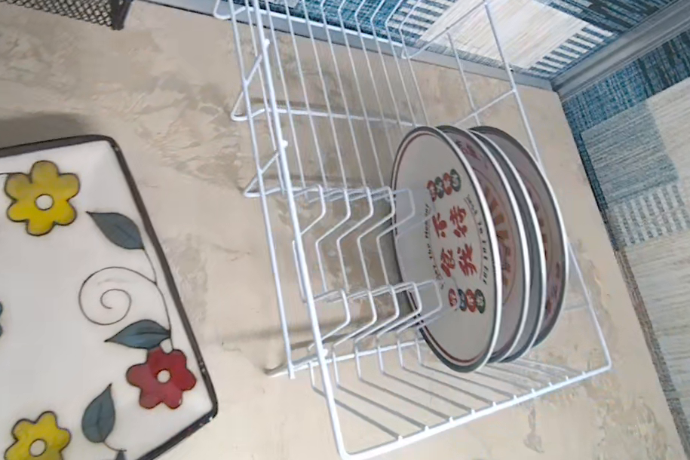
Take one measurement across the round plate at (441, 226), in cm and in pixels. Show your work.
Real size ≈ 20.2 cm
Edge pixels: (431, 127), (459, 371)
Size in the image = √((459 - 431)² + (371 - 127)²) = 246 px
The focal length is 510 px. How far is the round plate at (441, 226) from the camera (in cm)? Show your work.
Distance = focal length × real size / size in the image = 510 × 20.2 / 246 = 41.9 cm
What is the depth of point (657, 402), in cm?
71.6
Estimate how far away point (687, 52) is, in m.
0.757
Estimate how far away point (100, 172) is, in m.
0.371
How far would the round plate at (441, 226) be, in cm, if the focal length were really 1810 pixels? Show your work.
Distance = focal length × real size / size in the image = 1810 × 20.2 / 246 = 148.6 cm
